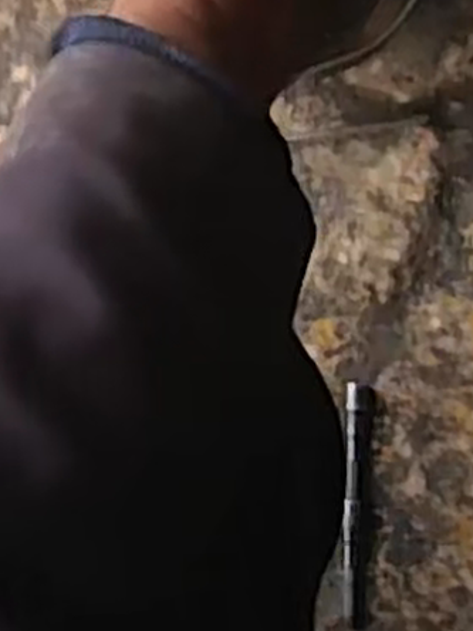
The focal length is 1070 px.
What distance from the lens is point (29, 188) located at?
0.31 meters

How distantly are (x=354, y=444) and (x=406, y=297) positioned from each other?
9.8cm

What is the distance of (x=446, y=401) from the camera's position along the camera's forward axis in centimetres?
67.2

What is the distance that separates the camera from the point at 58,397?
287mm

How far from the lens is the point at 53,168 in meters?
0.31

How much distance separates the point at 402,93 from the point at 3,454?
1.585ft

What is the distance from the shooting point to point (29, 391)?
0.936 feet

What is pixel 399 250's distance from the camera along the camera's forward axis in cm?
68.8

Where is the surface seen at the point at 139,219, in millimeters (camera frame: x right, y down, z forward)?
(-26, -25, 310)

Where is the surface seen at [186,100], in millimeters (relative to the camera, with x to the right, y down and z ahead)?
(-13, -60, 323)

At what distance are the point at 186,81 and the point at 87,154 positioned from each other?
3.7 centimetres

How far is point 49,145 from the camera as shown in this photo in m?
0.32

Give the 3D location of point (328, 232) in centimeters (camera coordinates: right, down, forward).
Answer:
(6.0, -5.2, 70.0)

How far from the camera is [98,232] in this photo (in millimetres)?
305

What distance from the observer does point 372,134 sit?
700mm
